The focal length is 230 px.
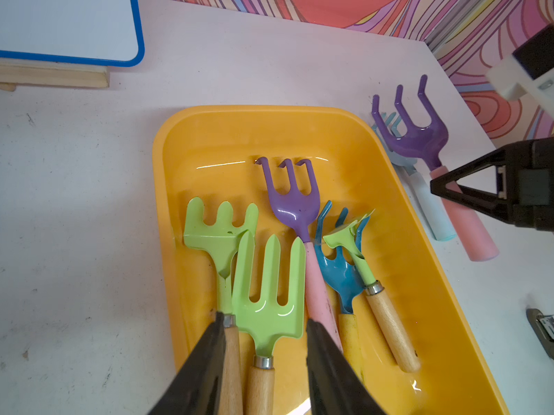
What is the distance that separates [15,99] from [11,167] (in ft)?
0.24

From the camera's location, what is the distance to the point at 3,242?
6.80 inches

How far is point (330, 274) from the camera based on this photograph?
0.876ft

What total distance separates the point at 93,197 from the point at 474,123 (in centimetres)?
73.7

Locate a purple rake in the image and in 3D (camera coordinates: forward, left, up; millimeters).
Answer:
[294,204], at (268, -19, 3)

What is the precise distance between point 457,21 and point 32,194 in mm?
903

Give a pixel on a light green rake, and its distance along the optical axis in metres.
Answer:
(268, 287), 0.233 metres

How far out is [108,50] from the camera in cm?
20.7

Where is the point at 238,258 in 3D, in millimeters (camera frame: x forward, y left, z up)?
(232, 39, -48)

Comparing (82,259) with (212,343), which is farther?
(82,259)

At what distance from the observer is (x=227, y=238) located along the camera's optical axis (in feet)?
0.77

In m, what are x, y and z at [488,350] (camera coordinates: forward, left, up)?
(0.321, -0.274, -0.174)

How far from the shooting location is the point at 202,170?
25.8 cm

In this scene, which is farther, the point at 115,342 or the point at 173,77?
the point at 173,77

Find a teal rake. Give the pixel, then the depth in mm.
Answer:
(337,272), 272 mm

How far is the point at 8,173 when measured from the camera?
7.46 inches

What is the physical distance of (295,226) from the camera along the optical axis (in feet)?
0.86

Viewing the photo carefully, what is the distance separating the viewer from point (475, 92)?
610 mm
